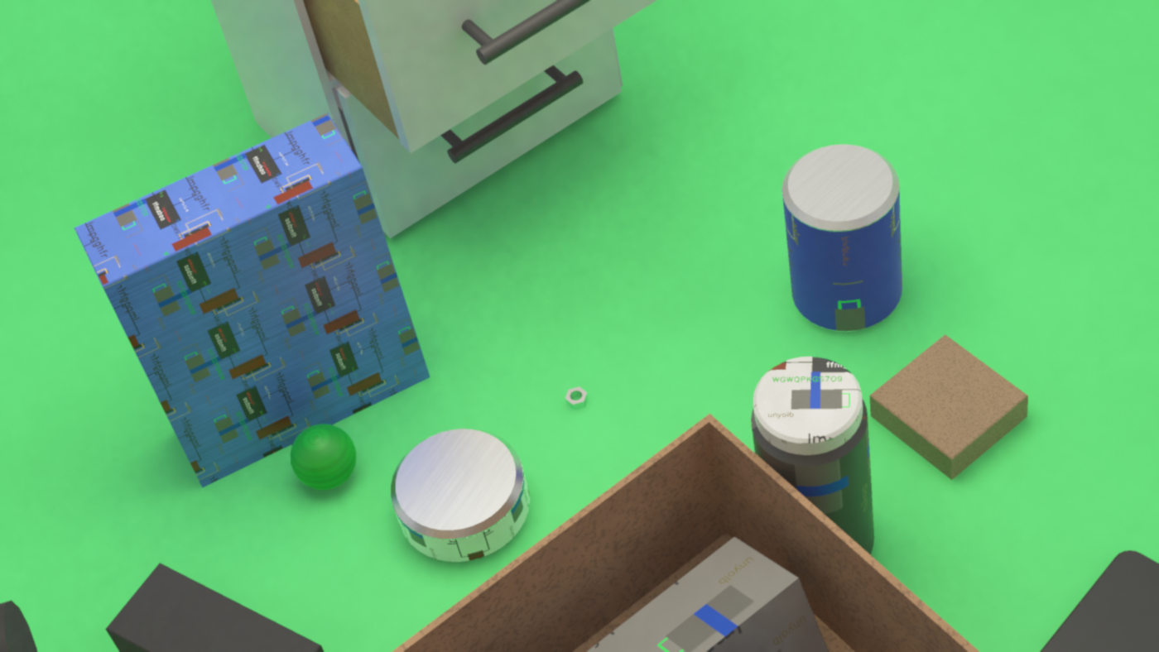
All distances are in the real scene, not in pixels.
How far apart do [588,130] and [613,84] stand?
38mm

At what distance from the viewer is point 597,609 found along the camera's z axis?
4.052 ft

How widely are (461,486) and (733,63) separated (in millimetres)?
434

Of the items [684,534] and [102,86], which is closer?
[684,534]

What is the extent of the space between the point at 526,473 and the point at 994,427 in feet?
0.980

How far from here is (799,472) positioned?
115.8 centimetres

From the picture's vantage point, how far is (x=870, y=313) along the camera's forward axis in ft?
4.447

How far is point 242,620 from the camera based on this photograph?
123.6 centimetres

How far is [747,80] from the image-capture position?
1.533 metres

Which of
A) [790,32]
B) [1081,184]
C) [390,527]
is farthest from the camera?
[790,32]

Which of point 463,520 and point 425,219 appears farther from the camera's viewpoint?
point 425,219

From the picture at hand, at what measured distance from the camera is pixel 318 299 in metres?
1.296

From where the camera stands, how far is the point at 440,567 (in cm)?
130.0

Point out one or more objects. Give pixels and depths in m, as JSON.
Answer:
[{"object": "jar", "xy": [818, 439], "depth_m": 1.139}, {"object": "nut", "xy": [575, 394], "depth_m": 1.368}]

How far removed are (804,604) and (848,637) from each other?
0.062 meters

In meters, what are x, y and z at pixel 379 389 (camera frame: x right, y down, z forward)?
(-0.134, 0.042, 1.381)

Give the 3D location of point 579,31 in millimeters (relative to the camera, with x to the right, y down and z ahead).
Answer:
(0, -191, 1337)

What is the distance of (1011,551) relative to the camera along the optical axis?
1250 millimetres
